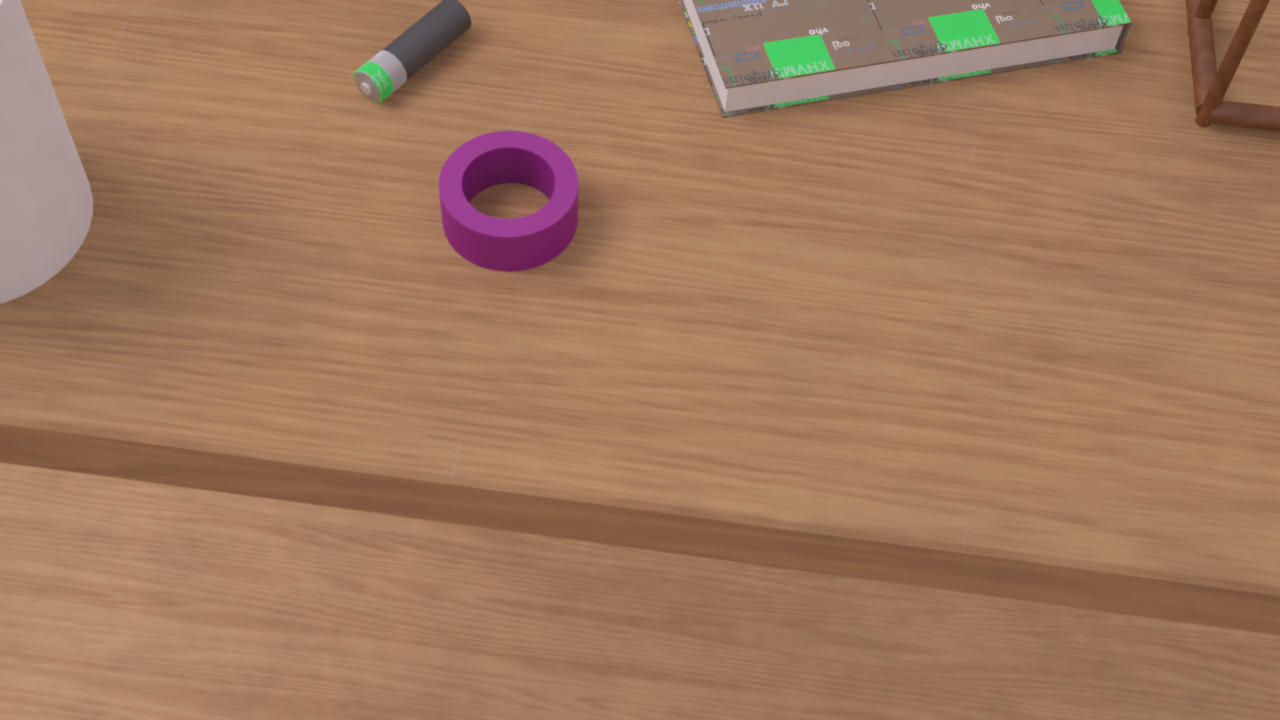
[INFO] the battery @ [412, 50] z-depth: 0.594 meters
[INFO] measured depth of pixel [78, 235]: 0.551 meters
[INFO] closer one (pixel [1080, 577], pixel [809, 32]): Pixel [1080, 577]
